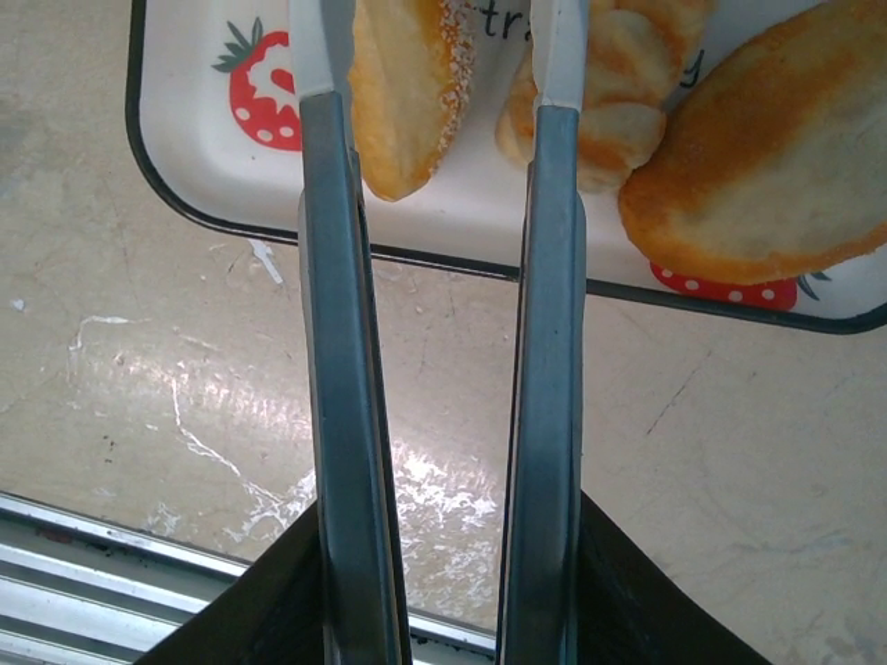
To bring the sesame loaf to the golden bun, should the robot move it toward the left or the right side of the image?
right

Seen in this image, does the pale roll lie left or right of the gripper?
right

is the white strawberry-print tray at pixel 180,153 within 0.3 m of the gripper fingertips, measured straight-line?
yes

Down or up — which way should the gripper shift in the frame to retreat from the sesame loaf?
down

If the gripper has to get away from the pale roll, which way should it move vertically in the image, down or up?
down

